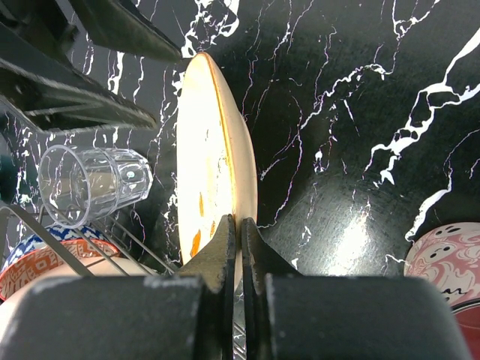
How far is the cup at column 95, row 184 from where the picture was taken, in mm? Estimated at 276 mm.
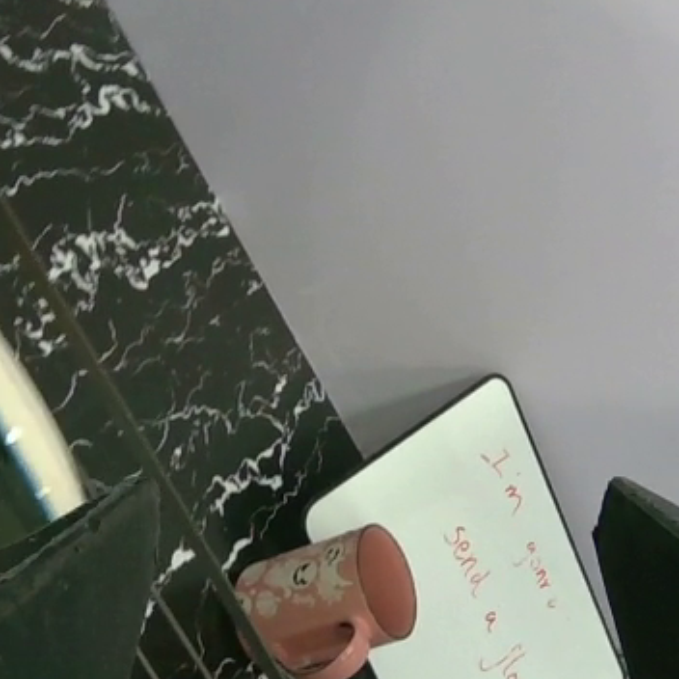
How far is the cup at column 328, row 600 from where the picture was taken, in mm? Estimated at 518 mm.
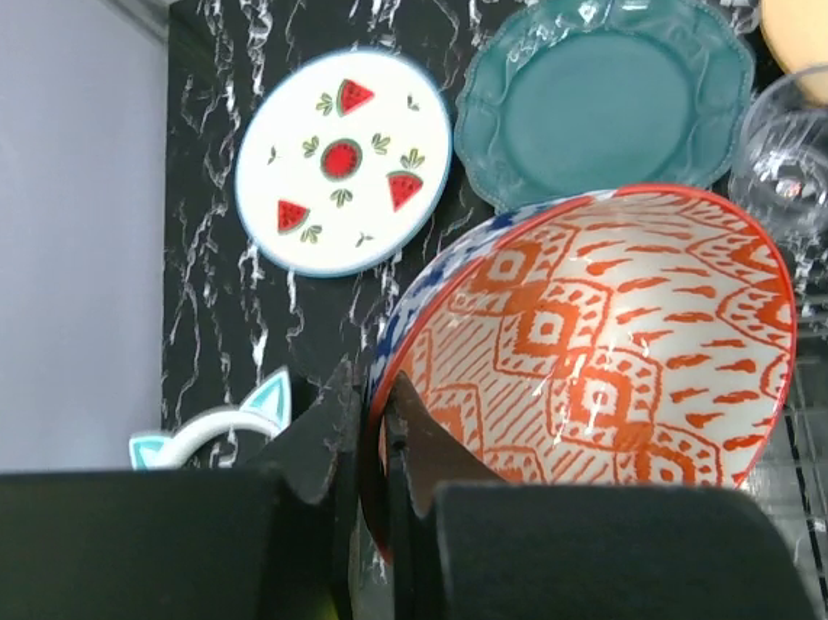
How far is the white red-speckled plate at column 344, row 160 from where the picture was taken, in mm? Estimated at 500 mm.
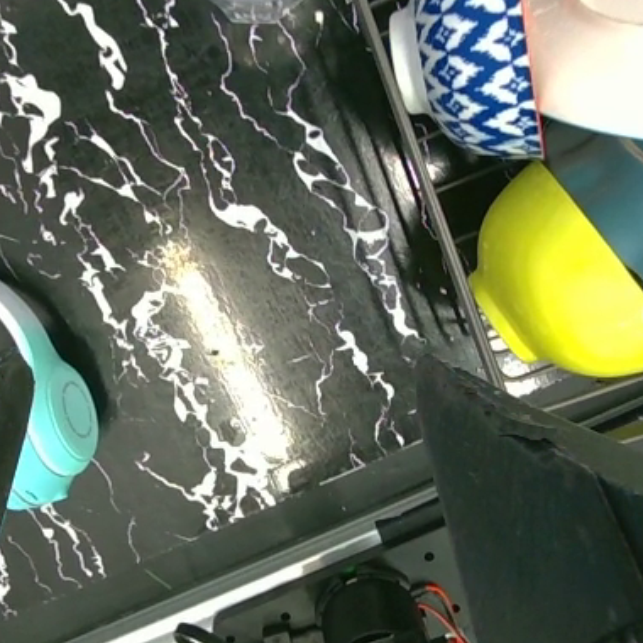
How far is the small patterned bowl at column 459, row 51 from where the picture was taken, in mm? Estimated at 264 mm.
